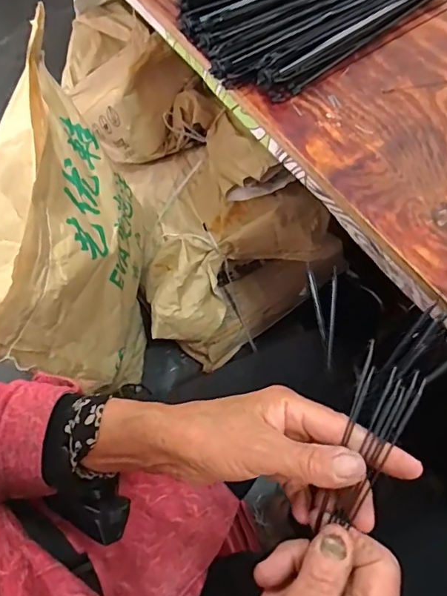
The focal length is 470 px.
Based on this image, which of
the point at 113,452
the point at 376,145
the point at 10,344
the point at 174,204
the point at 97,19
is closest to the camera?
the point at 113,452

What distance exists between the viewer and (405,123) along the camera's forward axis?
1.558ft

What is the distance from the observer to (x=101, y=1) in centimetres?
117.8

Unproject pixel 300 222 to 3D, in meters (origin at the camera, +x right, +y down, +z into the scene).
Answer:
(0.134, -0.134, 0.841)

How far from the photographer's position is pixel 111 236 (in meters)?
0.748

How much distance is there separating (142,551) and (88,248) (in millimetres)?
411

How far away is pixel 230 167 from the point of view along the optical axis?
0.770m

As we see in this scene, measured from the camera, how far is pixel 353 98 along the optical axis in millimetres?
492

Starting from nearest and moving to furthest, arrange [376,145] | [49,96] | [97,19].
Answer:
[376,145] < [49,96] < [97,19]

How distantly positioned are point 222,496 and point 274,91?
426 mm

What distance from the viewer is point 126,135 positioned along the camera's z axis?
92.8 cm

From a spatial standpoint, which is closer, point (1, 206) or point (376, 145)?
point (376, 145)

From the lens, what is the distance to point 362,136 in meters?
0.466

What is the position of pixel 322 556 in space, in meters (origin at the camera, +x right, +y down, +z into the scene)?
(0.055, 0.145, 0.270)

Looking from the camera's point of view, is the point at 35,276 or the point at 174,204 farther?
the point at 174,204

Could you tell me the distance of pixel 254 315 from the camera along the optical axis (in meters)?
1.060

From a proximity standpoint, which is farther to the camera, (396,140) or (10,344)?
(10,344)

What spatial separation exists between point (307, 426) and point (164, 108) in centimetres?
74.7

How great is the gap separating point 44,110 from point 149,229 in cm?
39.5

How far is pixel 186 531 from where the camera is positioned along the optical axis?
1.499 feet

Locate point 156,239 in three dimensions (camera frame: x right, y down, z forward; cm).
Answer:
(-14.5, -12.5, 99.6)

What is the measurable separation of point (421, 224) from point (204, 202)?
1.825 ft

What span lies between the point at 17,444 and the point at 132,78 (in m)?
0.715
